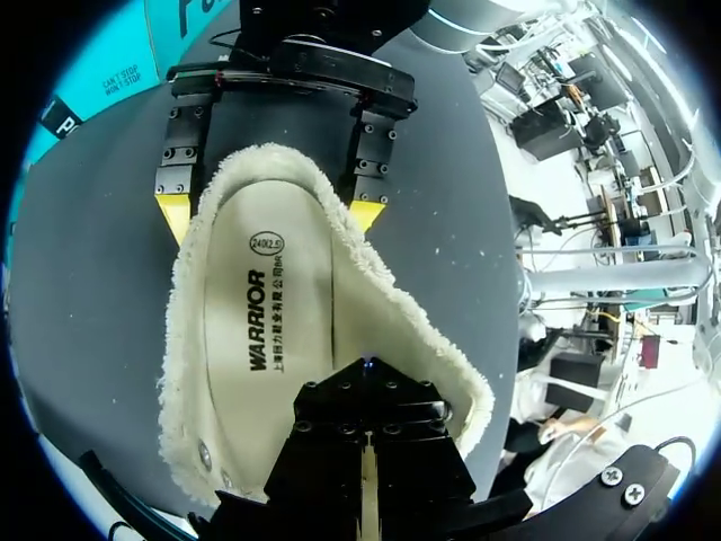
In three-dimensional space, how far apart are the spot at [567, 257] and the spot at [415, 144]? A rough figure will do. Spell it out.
Two hundred two centimetres
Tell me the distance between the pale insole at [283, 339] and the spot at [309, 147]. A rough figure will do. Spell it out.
Thirteen centimetres
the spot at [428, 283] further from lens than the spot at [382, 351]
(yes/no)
Yes
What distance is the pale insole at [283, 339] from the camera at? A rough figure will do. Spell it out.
Eleven centimetres
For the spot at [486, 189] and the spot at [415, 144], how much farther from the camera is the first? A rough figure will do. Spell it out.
Three centimetres
